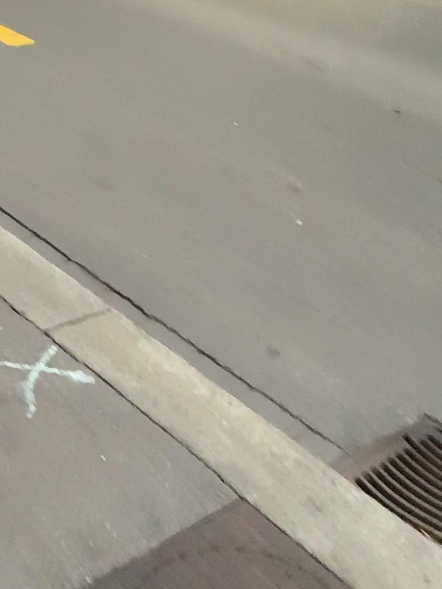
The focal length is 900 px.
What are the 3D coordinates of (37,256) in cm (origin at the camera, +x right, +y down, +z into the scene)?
(-59, -12, 286)

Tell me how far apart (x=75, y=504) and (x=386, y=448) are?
2.85ft

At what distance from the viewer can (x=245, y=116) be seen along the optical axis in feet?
14.1

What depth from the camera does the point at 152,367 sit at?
2368mm

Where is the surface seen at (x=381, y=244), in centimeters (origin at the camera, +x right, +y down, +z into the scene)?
(57, -18, 327)

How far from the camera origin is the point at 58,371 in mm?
2278

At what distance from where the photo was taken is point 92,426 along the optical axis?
2114 millimetres

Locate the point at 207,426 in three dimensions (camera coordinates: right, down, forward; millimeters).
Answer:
(-33, 320, 2167)

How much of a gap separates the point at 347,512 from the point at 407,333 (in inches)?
36.4

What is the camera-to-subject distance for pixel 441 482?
7.40 ft

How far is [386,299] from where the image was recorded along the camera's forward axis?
9.67 feet

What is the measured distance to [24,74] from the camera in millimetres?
4568

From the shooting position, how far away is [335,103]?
4.56m

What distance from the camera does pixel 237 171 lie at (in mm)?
3716
